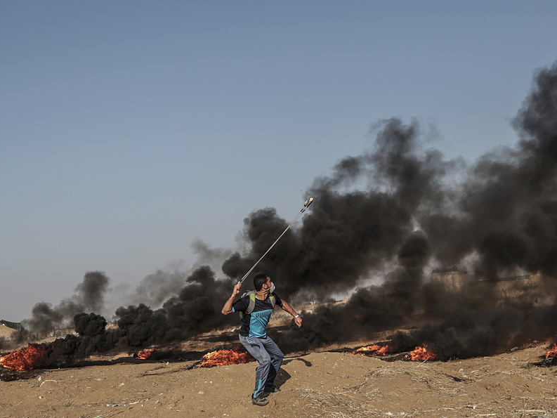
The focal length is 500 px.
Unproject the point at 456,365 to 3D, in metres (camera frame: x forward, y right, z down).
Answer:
(16.19, 5.84, 5.13)

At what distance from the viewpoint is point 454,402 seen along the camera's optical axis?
10.3 metres

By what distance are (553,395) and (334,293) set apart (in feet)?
69.9

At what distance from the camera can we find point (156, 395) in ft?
43.3

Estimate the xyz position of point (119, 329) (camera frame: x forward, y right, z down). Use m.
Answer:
(29.12, -9.20, 6.97)

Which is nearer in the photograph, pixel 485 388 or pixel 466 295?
pixel 485 388

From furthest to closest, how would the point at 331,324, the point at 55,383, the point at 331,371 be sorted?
the point at 331,324 → the point at 55,383 → the point at 331,371

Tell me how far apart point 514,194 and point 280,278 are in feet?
48.0

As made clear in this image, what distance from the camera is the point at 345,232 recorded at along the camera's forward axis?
99.7 ft

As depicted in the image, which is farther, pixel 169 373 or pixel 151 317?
pixel 151 317

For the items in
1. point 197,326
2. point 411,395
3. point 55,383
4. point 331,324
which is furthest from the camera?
point 197,326

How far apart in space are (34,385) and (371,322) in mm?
19254

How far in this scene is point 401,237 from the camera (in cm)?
3161

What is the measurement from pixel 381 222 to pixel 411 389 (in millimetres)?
20634

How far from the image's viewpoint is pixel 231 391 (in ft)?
39.2

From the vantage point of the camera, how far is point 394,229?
31.5 metres

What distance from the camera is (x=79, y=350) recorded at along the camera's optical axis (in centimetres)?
2655

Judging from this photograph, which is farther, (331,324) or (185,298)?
(185,298)

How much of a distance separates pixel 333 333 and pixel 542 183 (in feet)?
46.8

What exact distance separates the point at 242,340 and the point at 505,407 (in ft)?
17.6

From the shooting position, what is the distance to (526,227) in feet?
85.2

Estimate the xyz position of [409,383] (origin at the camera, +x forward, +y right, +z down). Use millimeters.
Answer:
(11890, 3151, 4195)

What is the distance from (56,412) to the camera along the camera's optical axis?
11899 millimetres
